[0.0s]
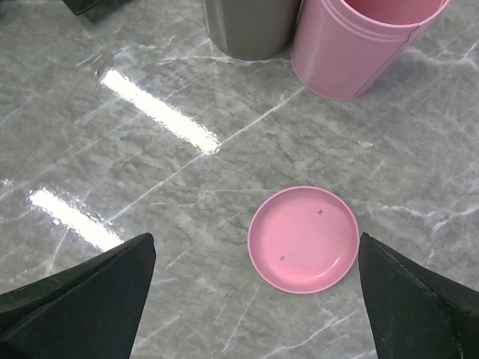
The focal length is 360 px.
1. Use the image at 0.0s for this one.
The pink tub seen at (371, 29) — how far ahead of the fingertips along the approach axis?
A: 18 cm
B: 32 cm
A: 18 cm
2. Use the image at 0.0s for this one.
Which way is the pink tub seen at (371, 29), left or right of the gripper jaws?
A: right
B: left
A: right
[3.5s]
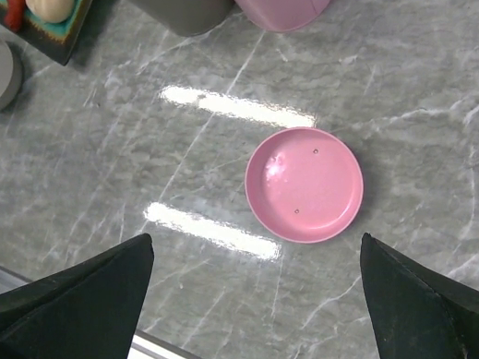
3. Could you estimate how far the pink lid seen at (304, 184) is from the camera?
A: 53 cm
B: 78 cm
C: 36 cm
C: 36 cm
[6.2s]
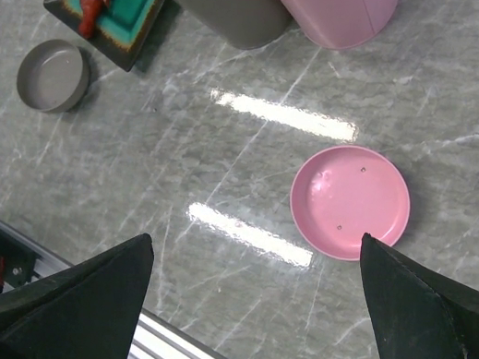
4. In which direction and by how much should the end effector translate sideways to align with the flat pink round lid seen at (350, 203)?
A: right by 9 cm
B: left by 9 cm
A: right by 9 cm
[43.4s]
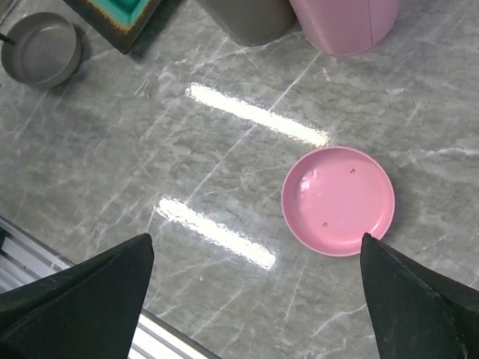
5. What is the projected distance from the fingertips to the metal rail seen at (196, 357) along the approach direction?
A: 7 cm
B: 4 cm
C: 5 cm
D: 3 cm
C: 5 cm
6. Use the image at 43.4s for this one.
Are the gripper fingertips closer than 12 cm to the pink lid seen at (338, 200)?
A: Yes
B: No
B: No
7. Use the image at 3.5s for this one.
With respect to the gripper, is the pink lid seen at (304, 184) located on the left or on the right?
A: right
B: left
A: right
